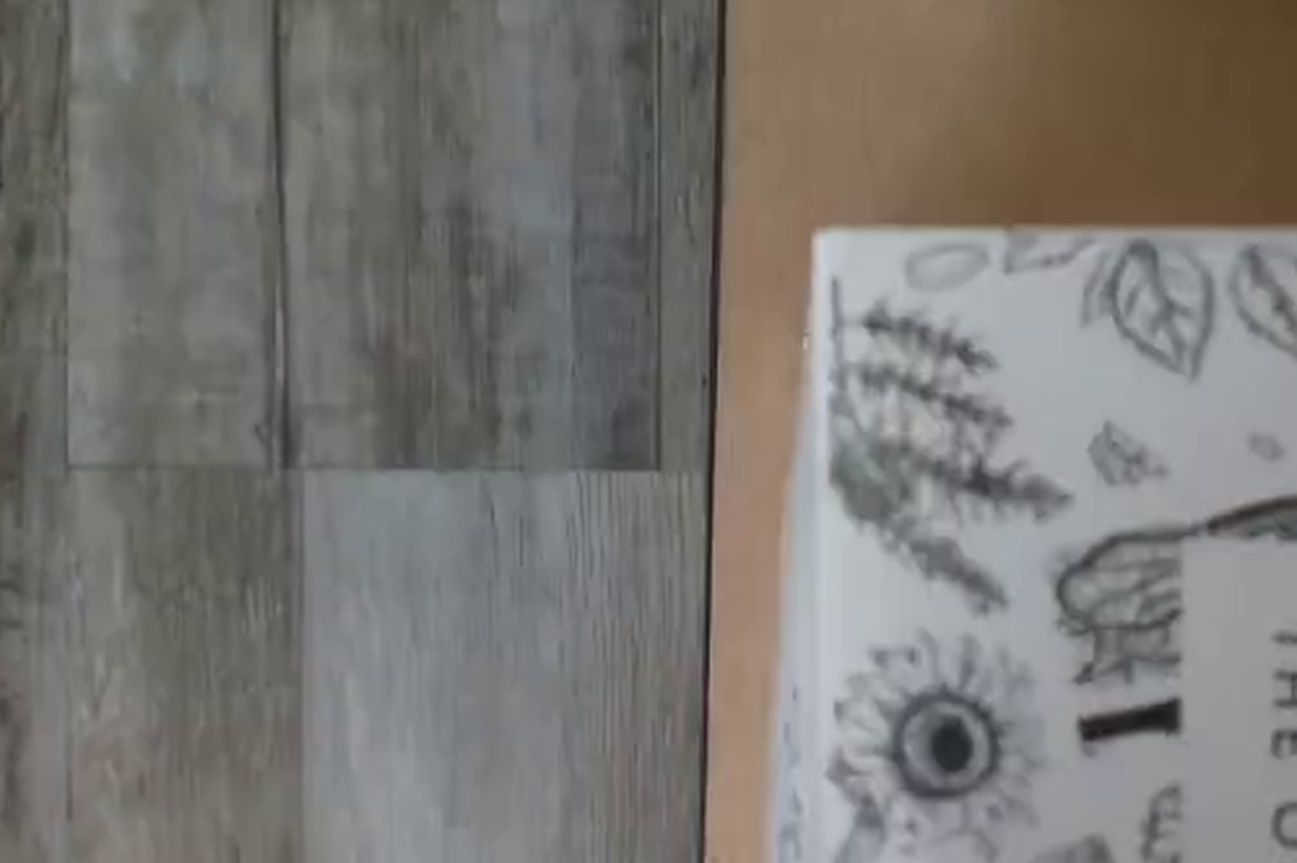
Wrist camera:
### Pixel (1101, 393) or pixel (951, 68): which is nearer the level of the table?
Pixel (951, 68).

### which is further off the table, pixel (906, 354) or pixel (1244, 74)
Pixel (906, 354).

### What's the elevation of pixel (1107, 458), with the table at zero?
18.5 centimeters.

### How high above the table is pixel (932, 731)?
18.4 centimeters.

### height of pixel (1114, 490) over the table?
18.5 centimeters.

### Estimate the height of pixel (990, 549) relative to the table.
18.4 centimeters.

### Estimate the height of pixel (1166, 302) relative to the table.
18.4 centimeters.

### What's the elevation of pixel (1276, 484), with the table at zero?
18.6 centimeters.

